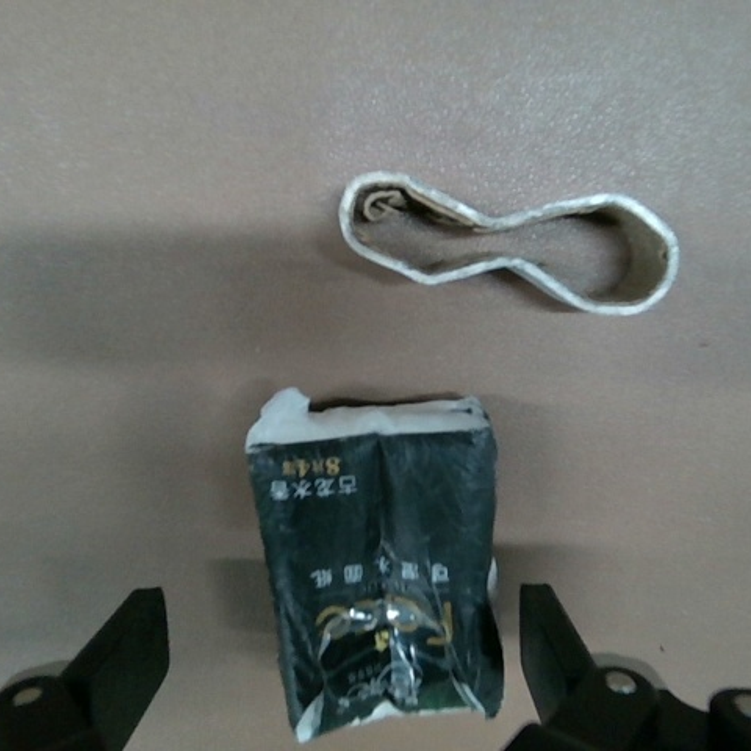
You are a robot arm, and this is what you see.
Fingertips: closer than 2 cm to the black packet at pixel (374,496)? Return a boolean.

False

